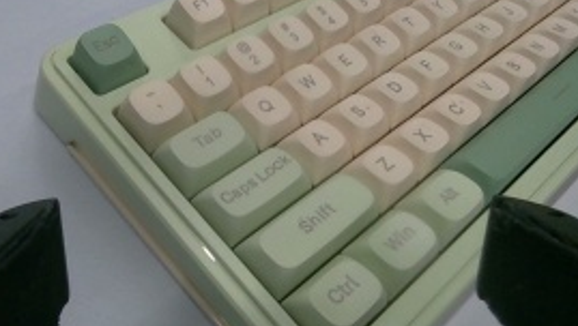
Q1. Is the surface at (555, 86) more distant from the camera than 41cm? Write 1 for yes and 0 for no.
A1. 0

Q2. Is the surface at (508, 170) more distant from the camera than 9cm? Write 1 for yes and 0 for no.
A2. 1

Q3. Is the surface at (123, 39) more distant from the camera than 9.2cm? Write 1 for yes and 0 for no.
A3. 1

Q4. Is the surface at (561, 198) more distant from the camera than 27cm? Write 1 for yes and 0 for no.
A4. 0

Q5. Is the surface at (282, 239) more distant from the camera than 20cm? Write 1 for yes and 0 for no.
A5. 0

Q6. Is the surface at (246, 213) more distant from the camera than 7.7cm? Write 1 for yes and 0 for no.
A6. 1

